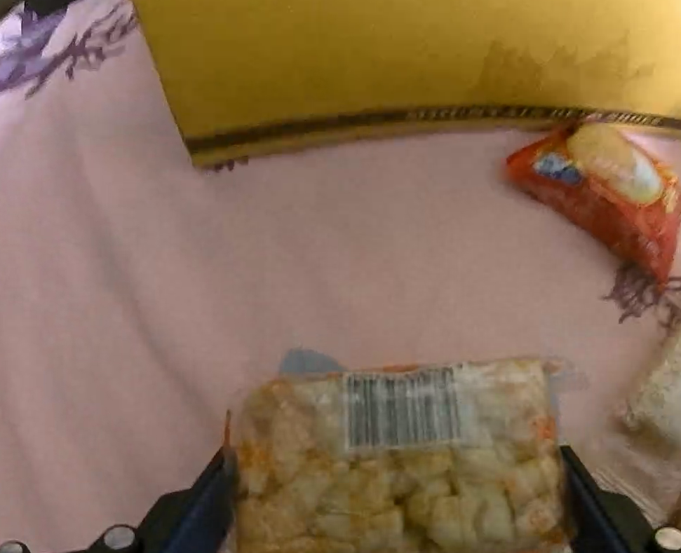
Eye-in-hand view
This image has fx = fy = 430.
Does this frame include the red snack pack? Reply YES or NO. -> YES
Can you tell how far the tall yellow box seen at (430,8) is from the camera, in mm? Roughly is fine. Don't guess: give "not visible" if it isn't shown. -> 110
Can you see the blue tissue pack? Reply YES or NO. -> NO
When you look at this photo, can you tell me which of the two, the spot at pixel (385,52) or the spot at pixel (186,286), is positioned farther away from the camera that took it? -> spot at pixel (186,286)
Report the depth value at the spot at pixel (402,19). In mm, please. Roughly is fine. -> 114
